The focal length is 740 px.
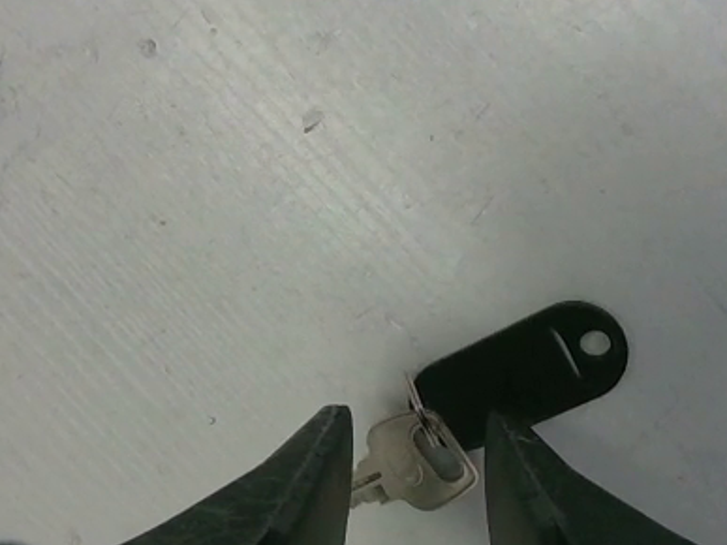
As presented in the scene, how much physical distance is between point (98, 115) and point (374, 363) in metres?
0.080

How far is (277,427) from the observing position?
0.174 meters

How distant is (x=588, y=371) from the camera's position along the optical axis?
0.147 meters

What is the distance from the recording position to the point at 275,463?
0.109m

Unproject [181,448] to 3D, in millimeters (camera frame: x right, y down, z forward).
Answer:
(-45, 43, 184)

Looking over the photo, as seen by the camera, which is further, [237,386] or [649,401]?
[237,386]

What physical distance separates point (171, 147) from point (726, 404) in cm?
12.8

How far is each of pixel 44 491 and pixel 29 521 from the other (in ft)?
0.040

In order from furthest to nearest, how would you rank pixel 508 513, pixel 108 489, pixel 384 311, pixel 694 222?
pixel 108 489
pixel 384 311
pixel 694 222
pixel 508 513

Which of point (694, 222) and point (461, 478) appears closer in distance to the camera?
point (694, 222)

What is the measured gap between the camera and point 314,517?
99mm

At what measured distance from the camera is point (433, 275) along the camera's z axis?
0.154 m

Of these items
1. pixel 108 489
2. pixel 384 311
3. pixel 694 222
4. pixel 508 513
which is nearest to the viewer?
pixel 508 513

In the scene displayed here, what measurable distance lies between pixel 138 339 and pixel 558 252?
10.0 cm

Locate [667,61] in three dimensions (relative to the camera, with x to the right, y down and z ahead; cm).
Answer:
(5.5, -3.8, 13.2)

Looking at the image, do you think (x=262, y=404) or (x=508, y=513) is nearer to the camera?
(x=508, y=513)

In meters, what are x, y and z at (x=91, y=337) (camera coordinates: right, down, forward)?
(-0.065, 0.016, 0.183)

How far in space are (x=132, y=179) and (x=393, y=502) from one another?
94 millimetres

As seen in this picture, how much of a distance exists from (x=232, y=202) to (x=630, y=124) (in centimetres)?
8.3

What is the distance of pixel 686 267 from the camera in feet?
0.455

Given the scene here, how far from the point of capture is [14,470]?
0.202 meters

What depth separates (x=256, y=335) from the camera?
0.170 metres

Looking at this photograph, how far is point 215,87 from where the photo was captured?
159mm
